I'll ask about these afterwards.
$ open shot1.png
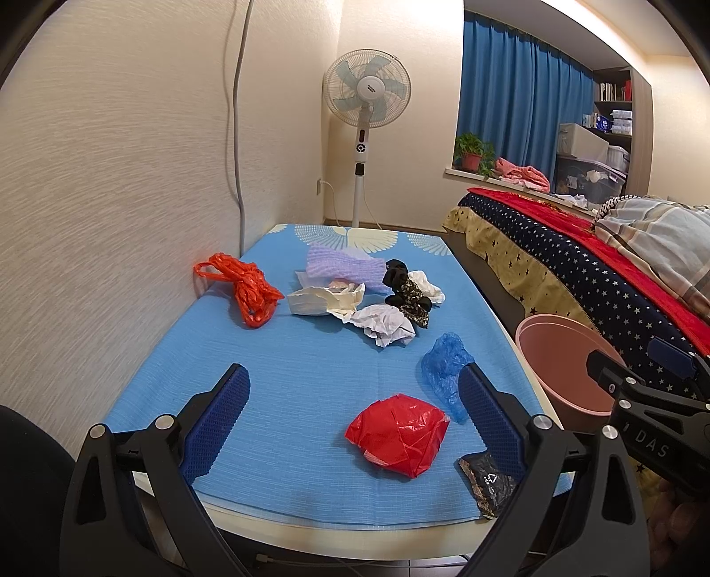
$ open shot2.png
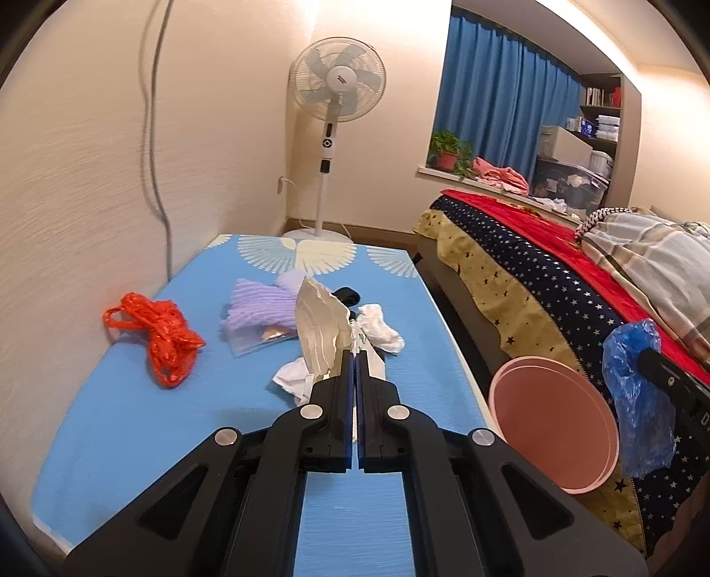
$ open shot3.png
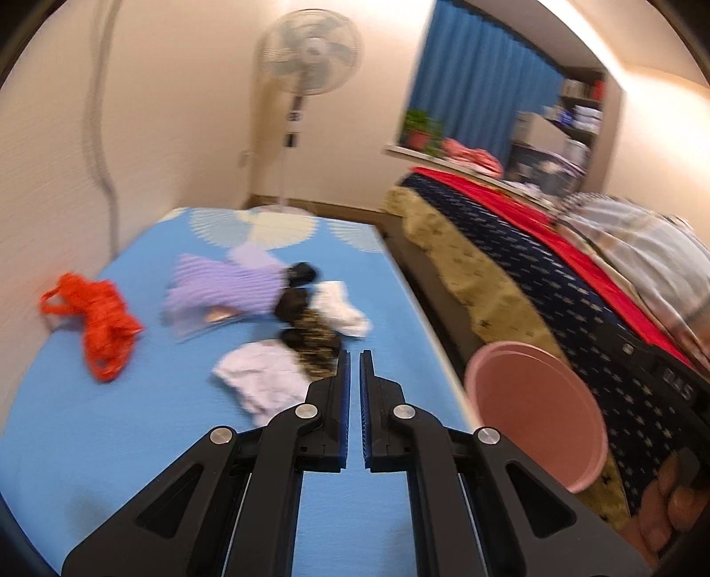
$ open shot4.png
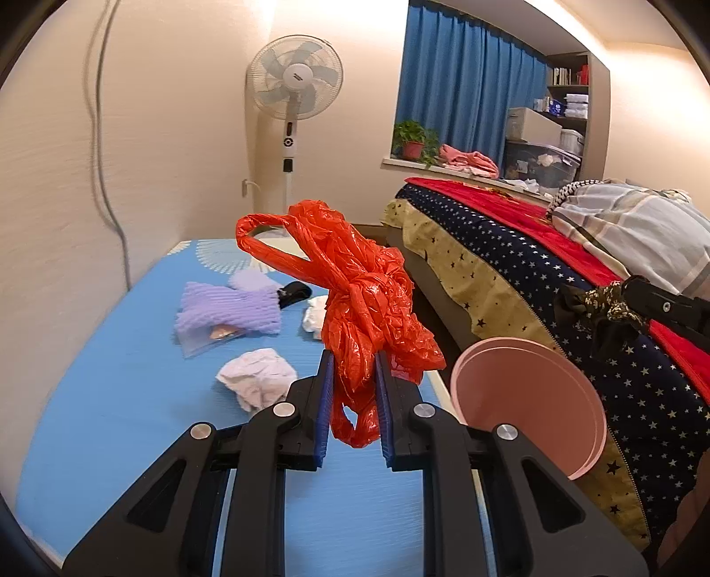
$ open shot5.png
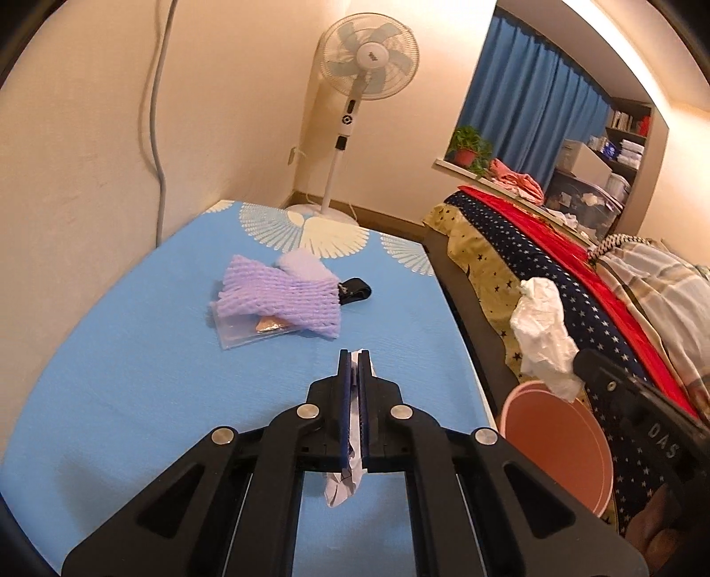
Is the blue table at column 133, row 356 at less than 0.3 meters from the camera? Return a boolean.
True
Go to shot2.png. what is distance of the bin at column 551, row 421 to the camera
0.356 meters.
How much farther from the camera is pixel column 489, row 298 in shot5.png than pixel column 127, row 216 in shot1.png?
0.477 meters.
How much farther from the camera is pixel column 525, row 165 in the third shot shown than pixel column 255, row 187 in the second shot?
1.067 meters.
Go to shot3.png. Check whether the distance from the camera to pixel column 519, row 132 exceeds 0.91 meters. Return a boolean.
True
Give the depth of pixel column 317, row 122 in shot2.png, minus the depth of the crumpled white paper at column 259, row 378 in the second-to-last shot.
1.061 meters.
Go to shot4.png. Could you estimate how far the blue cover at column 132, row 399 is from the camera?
0.206 meters.
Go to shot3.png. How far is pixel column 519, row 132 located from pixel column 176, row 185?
2.624 meters.
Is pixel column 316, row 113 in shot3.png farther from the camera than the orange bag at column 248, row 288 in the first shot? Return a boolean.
True
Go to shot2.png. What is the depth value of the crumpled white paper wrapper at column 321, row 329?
0.151 meters.
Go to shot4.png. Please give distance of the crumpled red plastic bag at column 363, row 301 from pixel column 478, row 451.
0.087 meters.
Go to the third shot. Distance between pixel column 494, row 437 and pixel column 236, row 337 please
0.256 meters.
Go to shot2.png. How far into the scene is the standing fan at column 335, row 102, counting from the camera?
1.053 meters.
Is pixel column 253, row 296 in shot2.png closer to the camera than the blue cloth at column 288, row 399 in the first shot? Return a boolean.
False
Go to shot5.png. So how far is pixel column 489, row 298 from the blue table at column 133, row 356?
0.749 meters.
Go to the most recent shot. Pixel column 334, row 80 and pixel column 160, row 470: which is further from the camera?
Pixel column 334, row 80.
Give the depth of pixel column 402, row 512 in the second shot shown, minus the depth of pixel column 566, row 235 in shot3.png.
-0.390 meters.
